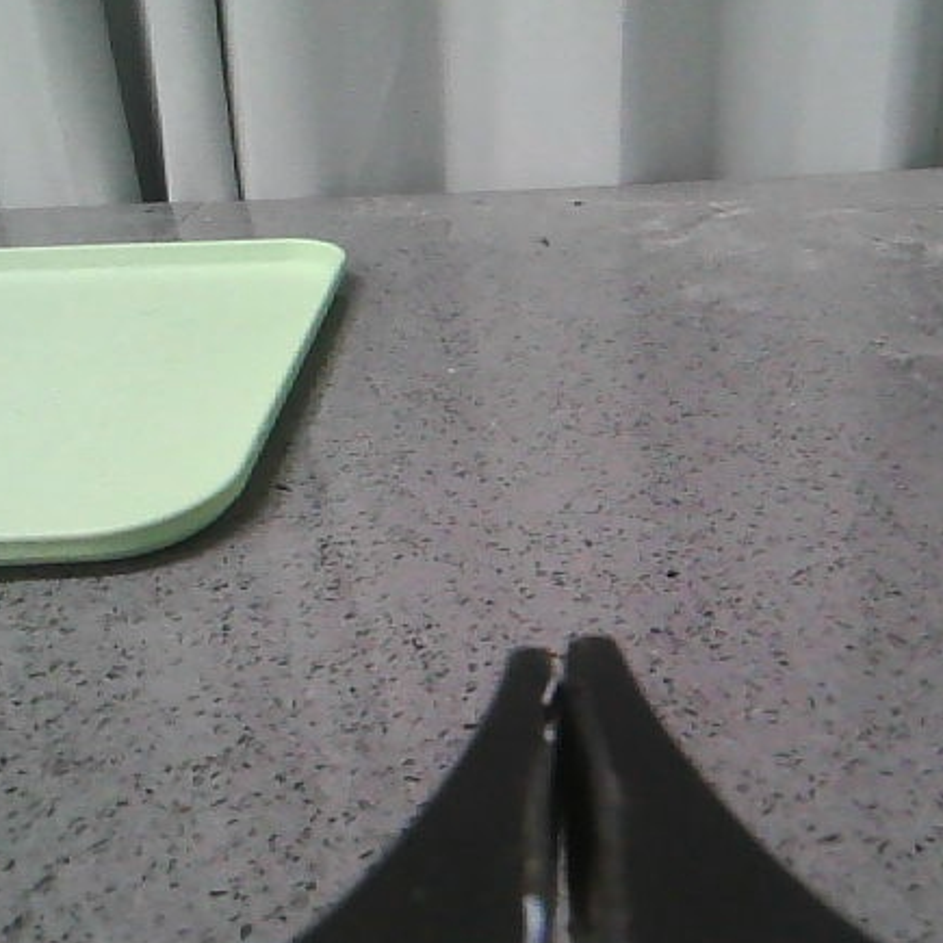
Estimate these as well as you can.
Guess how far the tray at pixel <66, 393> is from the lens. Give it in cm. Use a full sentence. The camera sees the tray at pixel <66, 393> at a depth of 38.9 centimeters.
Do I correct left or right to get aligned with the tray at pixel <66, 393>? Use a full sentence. The side of the gripper that the tray at pixel <66, 393> is on is the left.
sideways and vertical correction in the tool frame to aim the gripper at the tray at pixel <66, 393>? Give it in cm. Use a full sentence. The in-plane displacement from the gripper axis to the tray at pixel <66, 393> amounts to 18.3 centimeters left and 5.2 centimeters down.
